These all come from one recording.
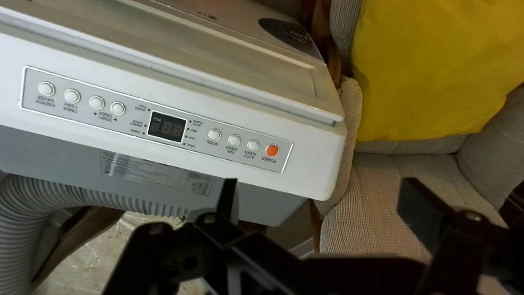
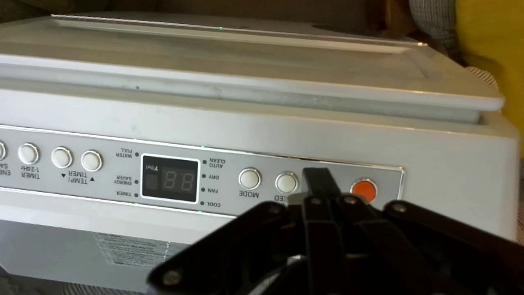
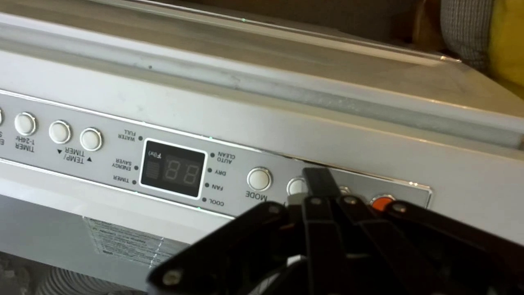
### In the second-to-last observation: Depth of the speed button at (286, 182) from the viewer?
20.6 cm

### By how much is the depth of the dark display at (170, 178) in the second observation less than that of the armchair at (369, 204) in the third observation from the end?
58.1 cm

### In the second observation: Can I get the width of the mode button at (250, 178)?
1.6 cm

